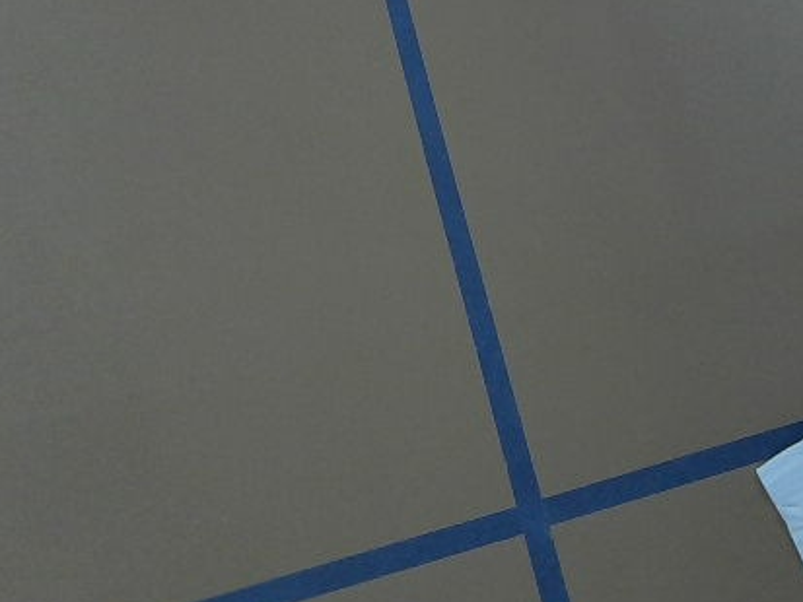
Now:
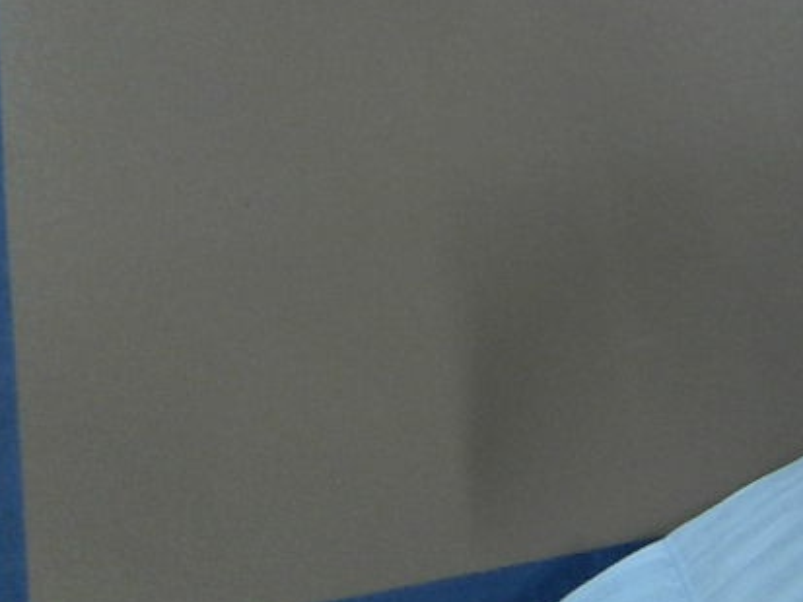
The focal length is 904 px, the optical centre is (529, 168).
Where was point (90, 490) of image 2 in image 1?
[554, 412]
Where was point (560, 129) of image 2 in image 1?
[757, 206]
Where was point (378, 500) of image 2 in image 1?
[701, 402]
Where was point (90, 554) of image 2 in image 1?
[560, 444]
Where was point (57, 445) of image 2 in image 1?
[532, 391]
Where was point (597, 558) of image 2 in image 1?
out of view
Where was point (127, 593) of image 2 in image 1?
[583, 461]
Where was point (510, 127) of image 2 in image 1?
[730, 208]
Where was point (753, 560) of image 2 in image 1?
out of view
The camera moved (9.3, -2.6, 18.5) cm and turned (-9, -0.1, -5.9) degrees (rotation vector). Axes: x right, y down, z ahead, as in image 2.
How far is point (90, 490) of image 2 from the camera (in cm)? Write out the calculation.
Match in image 1: (554, 412)
Lens distortion: small
With the camera's turn undone = (554, 412) rotated by (9, 0.1, 5.9) degrees = (538, 266)
Shift in x = 538 - 90 = 448 px
Pixels from centre = 538 - 529 = 9 px
Depth = (focal length × move right - pixels from centre × move ahead) / shift = (904 × 9.3 - 9 × 18.5) / 448 = (8407.2 - 166.5) / 448 = 8240.7 / 448 = 18.4 cm
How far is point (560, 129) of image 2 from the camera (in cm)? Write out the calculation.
Match in image 1: (757, 206)
Lens distortion: small
With the camera's turn undone = (757, 206) rotated by (9, 0.1, 5.9) degrees = (762, 87)
Shift in x = 762 - 560 = 202 px
Pixels from centre = 762 - 529 = 233 px
Depth = (focal length × move right - pixels from centre × move ahead) / shift = (904 × 9.3 - 233 × 18.5) / 202 = (8407.2 - 4310.5) / 202 = 4096.7 / 202 = 20.3 cm
